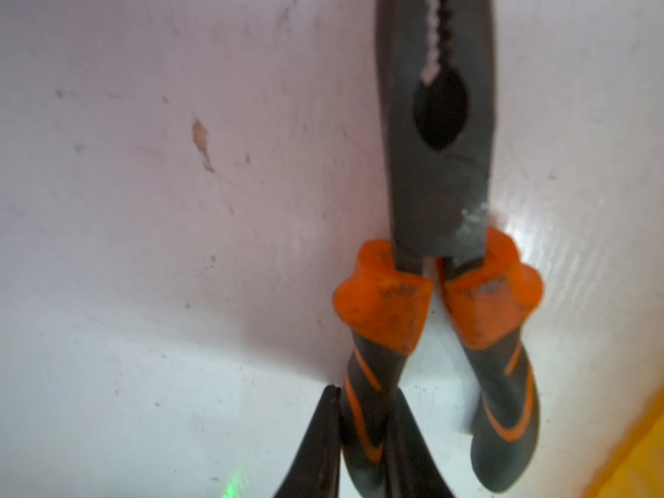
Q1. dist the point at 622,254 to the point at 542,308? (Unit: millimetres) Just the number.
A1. 22

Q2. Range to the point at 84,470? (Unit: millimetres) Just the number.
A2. 169

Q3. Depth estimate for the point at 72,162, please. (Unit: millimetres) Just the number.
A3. 75

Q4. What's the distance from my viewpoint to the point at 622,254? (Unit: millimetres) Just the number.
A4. 61

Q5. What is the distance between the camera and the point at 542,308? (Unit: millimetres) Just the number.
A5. 73

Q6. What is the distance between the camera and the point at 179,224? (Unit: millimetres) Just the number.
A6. 79

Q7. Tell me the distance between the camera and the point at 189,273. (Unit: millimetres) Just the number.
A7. 87

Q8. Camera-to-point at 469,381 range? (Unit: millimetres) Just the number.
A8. 92

